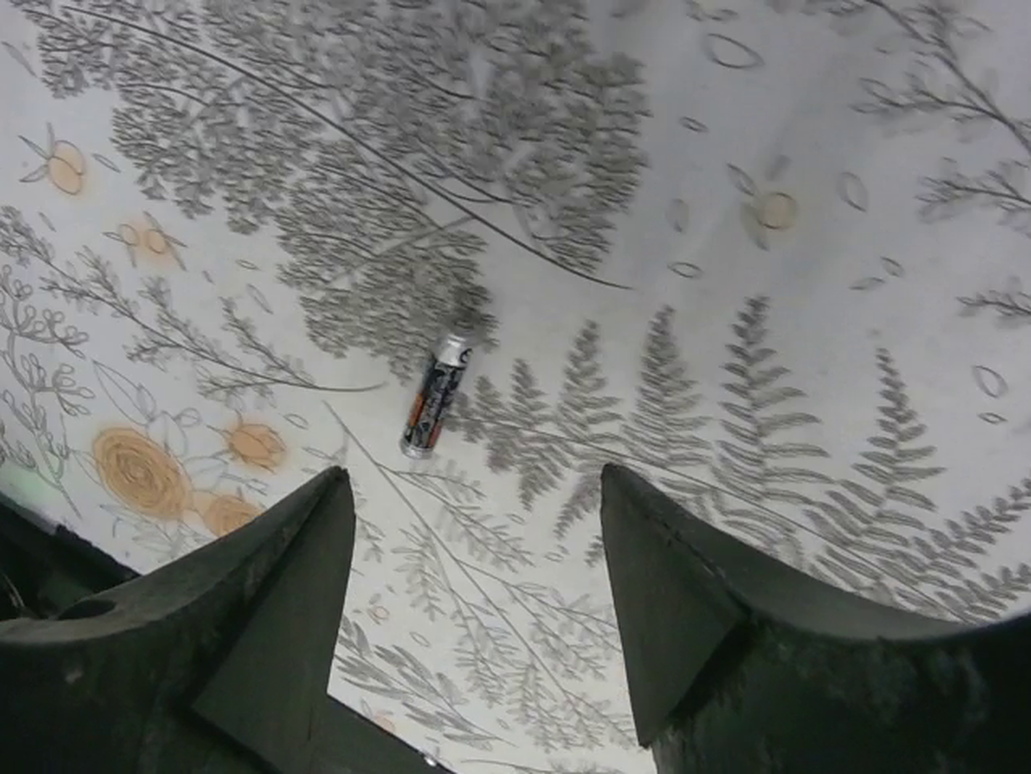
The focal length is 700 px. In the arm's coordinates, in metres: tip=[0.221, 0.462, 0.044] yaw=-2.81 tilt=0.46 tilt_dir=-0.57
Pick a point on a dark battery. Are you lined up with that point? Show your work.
Dark battery: pixel (451, 350)
Where the gripper would land: (521, 394)
Gap right in the picture ≈ -0.019 m
Gap up in the picture ≈ 0.011 m
Picture right, in the arm's axes = (cos(yaw), sin(yaw)) = (cos(-2.81), sin(-2.81)) = (-0.946, -0.326)
Picture up, in the arm's axes = (-sin(yaw), cos(yaw)) = (0.326, -0.946)
Move = gap right * picture right + gap up * picture up = -0.019 * (-0.946, -0.326) + 0.011 * (0.326, -0.946) = (0.022, -0.004) m
New position = tip + move = (0.221, 0.462) + (0.022, -0.004) = (0.243, 0.458) m
Distance to move = sqrt(0.022^2 + (-0.004)^2) = 0.022 m
Lined up (within 0.02 m)? 0.022 >= 0.02, so no
